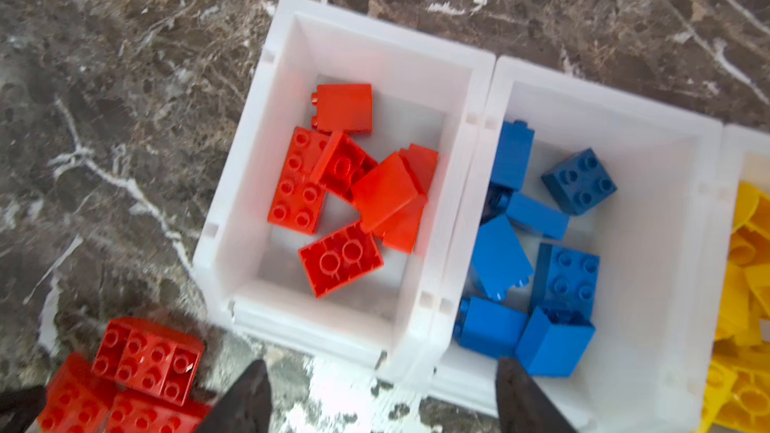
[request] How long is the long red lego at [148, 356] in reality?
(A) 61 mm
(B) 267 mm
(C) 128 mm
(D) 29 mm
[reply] A
